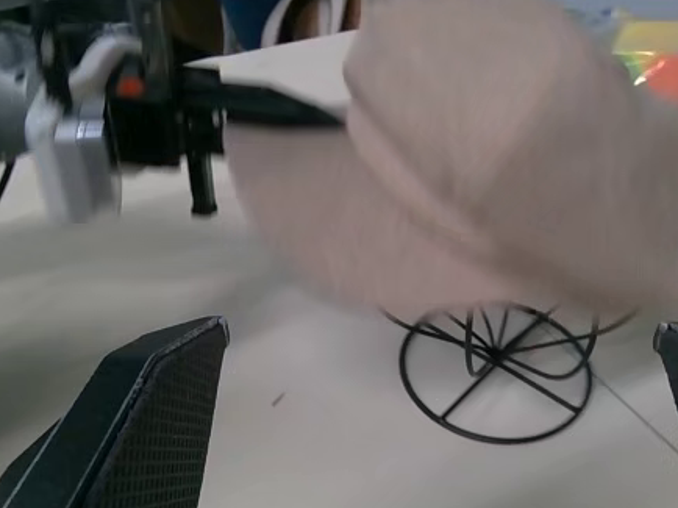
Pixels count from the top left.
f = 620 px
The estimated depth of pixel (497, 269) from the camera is 234 mm.
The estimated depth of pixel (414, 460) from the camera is 337 mm.
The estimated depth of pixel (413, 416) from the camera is 360 mm.
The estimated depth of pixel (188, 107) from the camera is 318 mm.
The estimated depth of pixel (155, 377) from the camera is 72 mm.
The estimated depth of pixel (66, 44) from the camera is 301 mm.
